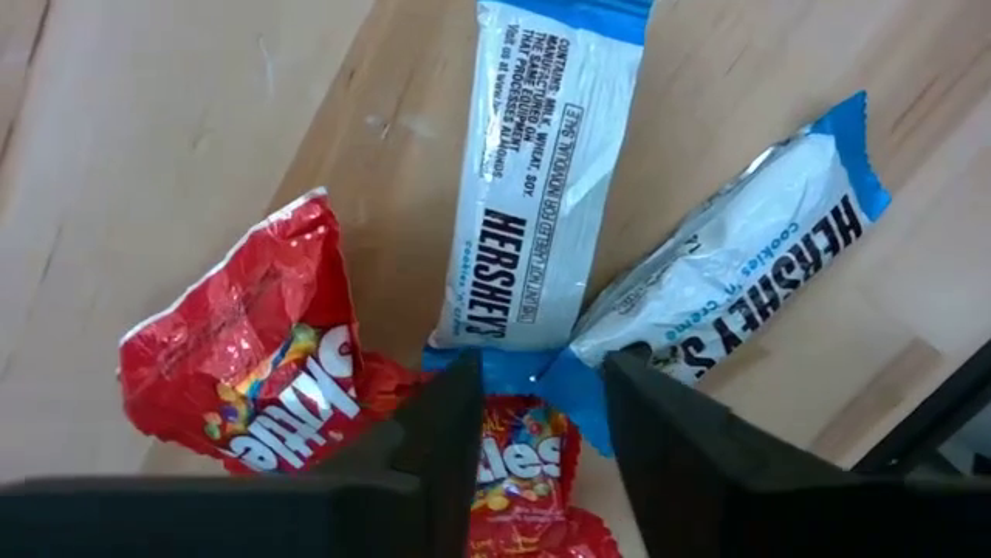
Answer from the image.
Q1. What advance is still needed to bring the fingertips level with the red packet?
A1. 6 mm.

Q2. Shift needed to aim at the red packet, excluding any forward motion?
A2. 5 mm left and 30 mm down.

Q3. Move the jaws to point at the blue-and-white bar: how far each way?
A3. 4 mm left and 40 mm up.

